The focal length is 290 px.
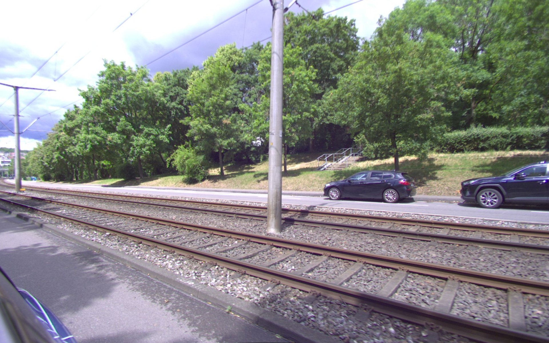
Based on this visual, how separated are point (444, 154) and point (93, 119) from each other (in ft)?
119

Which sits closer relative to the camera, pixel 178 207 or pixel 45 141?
pixel 178 207

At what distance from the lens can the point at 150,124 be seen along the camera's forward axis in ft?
121

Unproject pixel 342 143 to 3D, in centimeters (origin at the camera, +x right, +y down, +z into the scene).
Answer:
(1132, -412, 4465)

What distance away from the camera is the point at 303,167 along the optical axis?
30.1 m

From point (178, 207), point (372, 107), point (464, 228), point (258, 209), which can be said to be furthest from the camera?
point (372, 107)

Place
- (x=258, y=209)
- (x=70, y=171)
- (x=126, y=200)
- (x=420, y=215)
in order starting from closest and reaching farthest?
(x=420, y=215)
(x=258, y=209)
(x=126, y=200)
(x=70, y=171)

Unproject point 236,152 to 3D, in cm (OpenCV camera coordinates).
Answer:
(-424, -225, 3577)

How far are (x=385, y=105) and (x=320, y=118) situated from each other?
14822mm

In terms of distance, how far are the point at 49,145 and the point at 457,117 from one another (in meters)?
64.6

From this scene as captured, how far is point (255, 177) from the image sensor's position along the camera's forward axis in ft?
81.7

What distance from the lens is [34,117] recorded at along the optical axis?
2881cm

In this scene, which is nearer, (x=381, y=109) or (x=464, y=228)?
(x=464, y=228)

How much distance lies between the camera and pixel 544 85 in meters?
12.1

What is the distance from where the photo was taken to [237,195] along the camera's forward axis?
58.7 feet

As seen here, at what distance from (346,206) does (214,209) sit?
16.4 feet

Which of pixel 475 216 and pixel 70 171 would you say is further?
pixel 70 171

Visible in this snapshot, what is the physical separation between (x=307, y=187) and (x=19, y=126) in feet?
94.2

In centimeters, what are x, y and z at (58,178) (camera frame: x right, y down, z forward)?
(-4501, 167, 6069)

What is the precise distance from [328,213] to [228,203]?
17.7 ft

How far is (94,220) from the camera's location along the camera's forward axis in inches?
383

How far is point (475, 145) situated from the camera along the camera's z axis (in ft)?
67.6

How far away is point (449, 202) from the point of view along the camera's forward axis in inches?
476
